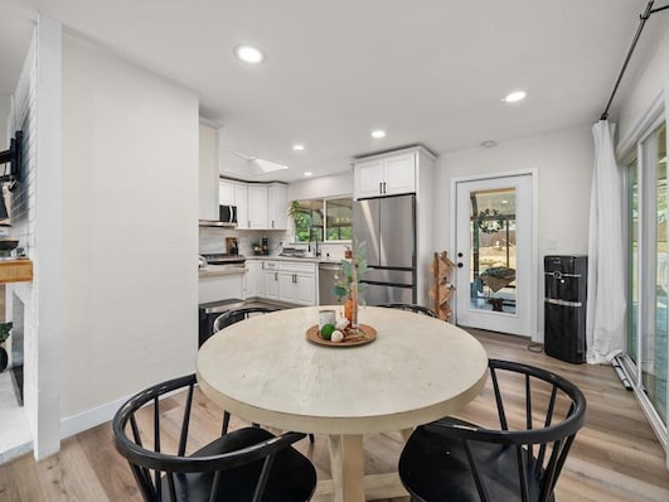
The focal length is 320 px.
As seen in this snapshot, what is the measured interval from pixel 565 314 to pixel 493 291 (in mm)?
918

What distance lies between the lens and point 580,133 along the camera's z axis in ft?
10.8

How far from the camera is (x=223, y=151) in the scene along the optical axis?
4215 millimetres

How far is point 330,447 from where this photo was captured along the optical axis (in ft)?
4.58

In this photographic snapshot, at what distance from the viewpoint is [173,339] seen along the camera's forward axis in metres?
2.39

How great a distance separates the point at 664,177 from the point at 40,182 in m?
3.76

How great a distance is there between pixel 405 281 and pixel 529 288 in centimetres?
142

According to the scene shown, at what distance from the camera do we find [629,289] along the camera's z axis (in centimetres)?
283

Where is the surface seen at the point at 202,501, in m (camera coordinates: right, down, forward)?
(-0.38, 0.71, 0.92)

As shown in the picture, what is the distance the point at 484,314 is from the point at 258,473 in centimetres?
367

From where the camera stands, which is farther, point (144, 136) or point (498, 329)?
point (498, 329)

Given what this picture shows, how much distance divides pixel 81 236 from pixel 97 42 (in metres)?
1.17

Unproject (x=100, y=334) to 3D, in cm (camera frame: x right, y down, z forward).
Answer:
(-147, 52, 202)

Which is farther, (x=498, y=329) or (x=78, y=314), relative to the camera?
(x=498, y=329)

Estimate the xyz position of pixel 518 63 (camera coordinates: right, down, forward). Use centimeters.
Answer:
(124, -126, 209)

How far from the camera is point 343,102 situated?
2.71m

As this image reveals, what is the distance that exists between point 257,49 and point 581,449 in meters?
3.02

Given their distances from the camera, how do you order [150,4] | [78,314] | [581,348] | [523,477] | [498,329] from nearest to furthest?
[523,477] < [150,4] < [78,314] < [581,348] < [498,329]

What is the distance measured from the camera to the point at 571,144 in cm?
335

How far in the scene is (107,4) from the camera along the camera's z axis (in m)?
1.60

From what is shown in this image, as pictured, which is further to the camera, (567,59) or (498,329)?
(498,329)

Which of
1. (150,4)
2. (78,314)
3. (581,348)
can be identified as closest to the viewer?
(150,4)

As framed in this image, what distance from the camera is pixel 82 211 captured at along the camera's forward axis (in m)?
1.93
